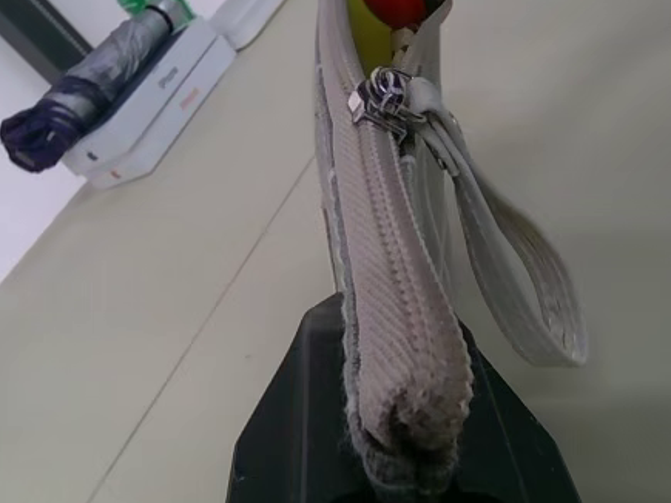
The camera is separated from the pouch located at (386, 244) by 6.8 centimeters.
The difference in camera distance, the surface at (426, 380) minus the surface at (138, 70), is -51.3 centimeters.
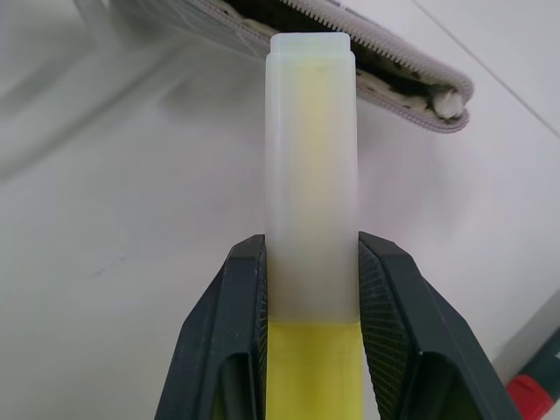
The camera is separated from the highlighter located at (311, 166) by 8.9 centimeters.
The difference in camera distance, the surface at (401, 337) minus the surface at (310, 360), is -2.6 centimeters.
